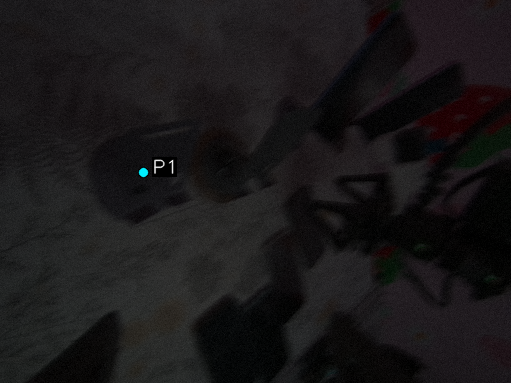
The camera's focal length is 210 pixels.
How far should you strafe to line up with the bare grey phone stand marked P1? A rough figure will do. Left by 59 mm.
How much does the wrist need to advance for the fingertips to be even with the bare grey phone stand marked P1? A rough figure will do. 88 mm.
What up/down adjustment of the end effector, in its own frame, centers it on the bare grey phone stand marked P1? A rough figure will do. Up by 35 mm.
